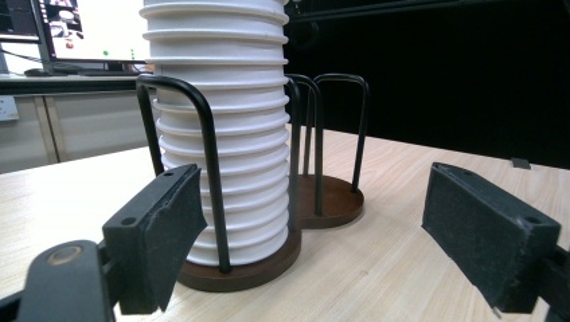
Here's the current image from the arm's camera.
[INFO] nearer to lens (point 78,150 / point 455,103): point 455,103
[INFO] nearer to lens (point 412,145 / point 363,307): point 363,307
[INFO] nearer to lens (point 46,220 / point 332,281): point 332,281
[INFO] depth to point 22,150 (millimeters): 1150
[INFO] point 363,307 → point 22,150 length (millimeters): 1469
